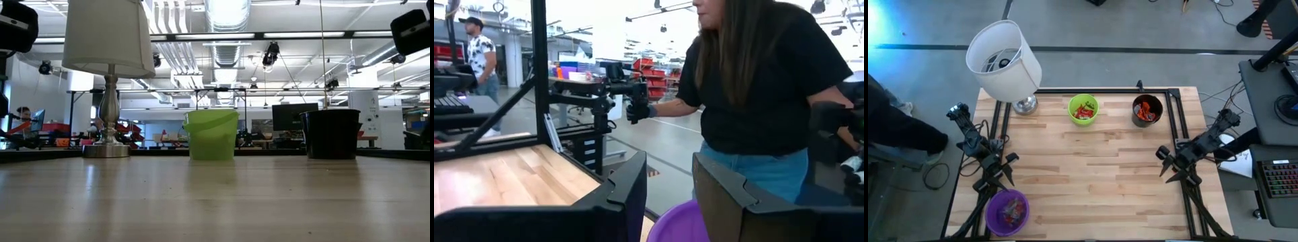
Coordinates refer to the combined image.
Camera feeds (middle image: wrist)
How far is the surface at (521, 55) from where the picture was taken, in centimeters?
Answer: 458.2
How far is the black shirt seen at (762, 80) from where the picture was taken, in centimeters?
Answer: 56.2
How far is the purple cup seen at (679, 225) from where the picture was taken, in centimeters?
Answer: 21.5
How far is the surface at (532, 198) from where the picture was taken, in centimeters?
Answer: 44.4
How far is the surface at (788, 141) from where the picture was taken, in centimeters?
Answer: 58.5
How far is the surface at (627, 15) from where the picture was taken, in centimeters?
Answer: 482.1
